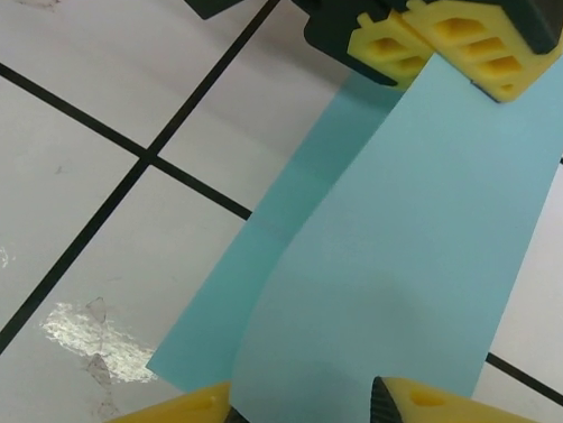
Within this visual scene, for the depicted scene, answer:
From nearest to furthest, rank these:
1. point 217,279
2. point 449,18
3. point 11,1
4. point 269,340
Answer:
1. point 269,340
2. point 449,18
3. point 217,279
4. point 11,1

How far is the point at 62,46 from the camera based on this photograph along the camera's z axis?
0.529 ft

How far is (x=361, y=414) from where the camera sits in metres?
0.093

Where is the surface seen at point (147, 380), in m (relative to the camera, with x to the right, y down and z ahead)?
(-0.039, 0.049, 0.127)

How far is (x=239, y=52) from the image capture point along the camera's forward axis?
17.7cm

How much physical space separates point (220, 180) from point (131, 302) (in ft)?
0.163

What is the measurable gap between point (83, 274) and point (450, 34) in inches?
4.73

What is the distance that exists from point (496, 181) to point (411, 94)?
43 mm

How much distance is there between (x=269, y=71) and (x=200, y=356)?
109 mm

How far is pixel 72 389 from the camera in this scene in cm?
12.2

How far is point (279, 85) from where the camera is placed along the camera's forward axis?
0.574 feet

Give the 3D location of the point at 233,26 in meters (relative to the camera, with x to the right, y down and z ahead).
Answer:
(-0.019, -0.073, 0.181)

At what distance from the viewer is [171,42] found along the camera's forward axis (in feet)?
0.564

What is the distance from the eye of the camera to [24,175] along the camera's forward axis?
14.2cm

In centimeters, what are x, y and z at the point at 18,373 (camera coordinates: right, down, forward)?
(-7.2, 4.4, 12.1)

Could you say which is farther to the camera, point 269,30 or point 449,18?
point 269,30

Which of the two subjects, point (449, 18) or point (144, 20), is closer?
point (449, 18)

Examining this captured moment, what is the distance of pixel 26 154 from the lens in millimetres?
144

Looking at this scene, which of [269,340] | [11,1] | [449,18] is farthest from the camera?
[11,1]

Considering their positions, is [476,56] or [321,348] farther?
[476,56]

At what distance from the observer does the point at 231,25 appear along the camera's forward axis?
0.593 ft

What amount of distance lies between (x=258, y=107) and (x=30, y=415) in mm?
122

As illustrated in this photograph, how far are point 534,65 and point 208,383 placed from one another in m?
0.125
